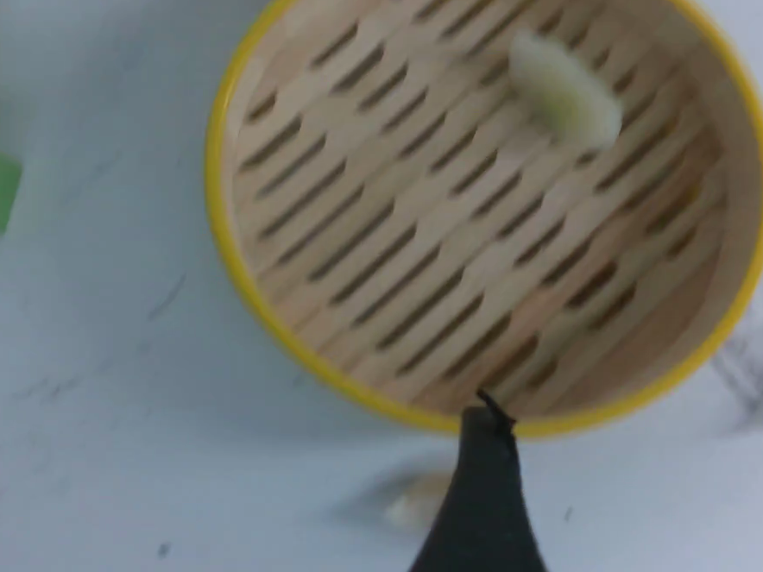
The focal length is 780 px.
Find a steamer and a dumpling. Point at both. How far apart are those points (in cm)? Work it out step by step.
Steamer: at (230, 210), depth ≈ 31.3 cm
Dumpling: at (564, 99), depth ≈ 34.4 cm
Gap in the image plane ≈ 15.0 cm
Depth gap = 34.4 - 31.3 = 3.1 cm
Straight-line distance = √(gap in the image plane² + depth gap²) = √(15.0² + 3.1²) = 15.3 cm
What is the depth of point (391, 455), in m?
0.352
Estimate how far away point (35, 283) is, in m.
0.353
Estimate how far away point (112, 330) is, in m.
0.352
